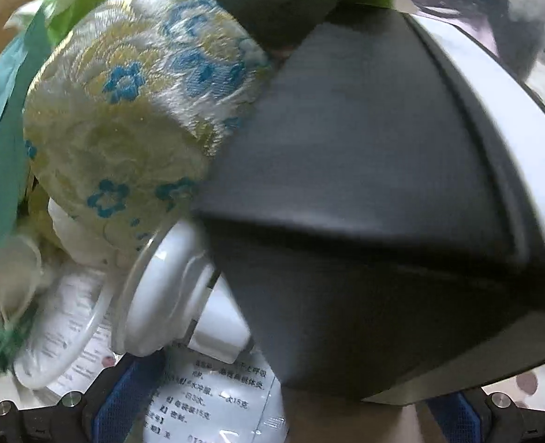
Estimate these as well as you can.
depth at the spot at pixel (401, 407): 8.4 cm.
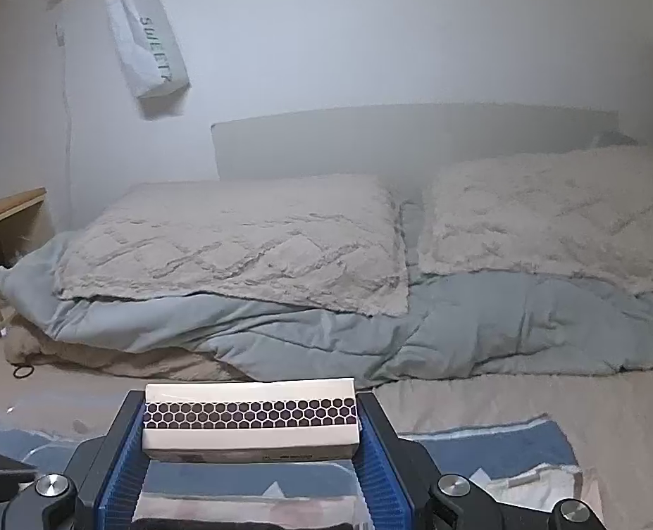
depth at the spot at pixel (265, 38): 97.1 cm.
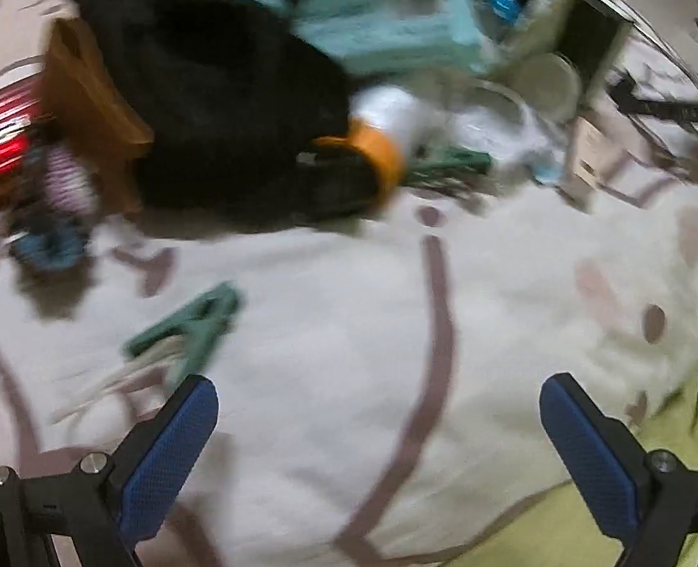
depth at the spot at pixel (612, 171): 22.6 cm.
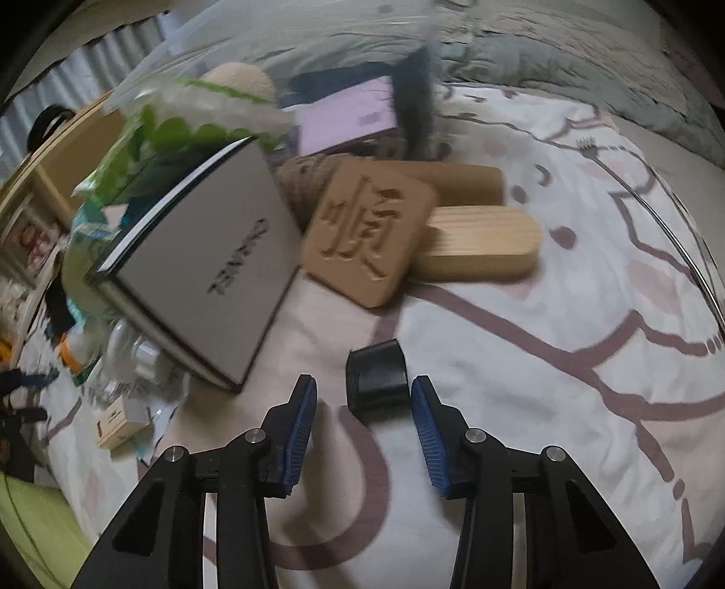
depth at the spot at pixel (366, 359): 11.9 cm.
